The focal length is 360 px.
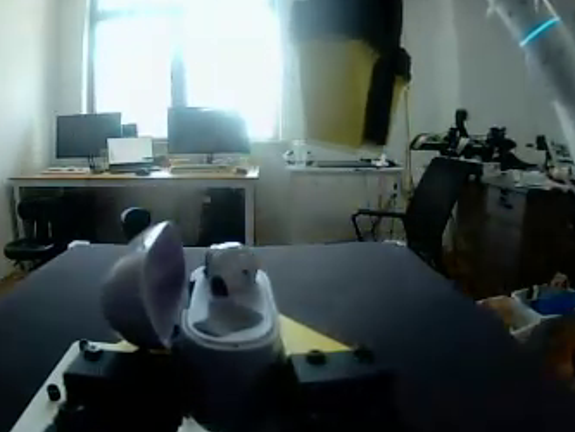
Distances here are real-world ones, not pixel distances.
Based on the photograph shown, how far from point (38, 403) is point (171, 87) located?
2.90 meters

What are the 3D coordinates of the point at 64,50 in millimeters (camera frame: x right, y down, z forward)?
(-1916, -1435, 2501)

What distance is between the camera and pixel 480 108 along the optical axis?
2.72m

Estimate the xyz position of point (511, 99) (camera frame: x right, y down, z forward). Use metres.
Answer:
(2.072, -0.961, 2.706)

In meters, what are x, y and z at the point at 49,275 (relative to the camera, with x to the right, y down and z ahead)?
(-0.389, 0.110, 0.506)

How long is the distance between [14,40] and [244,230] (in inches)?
87.32

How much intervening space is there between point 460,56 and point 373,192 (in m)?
1.44

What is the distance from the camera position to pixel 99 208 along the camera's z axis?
8.207ft

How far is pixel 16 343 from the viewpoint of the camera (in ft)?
1.01

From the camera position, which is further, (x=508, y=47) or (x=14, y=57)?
(x=508, y=47)

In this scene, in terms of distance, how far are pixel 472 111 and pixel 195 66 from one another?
237.2cm

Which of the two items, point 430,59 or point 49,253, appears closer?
point 49,253

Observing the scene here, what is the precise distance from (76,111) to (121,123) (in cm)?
59.0

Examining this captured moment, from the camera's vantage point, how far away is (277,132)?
2.92m

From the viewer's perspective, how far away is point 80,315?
39.7cm

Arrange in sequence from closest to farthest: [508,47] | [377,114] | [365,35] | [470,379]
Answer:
[365,35] → [377,114] → [470,379] → [508,47]

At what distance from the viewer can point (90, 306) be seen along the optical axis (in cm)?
42.5

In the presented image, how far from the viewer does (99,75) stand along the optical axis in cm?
268.2

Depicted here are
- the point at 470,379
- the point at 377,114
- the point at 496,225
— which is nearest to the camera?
the point at 377,114

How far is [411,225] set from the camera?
160.7cm

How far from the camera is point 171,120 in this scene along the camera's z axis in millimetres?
2353

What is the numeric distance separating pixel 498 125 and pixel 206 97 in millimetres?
2551

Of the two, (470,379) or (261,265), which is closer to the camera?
(470,379)
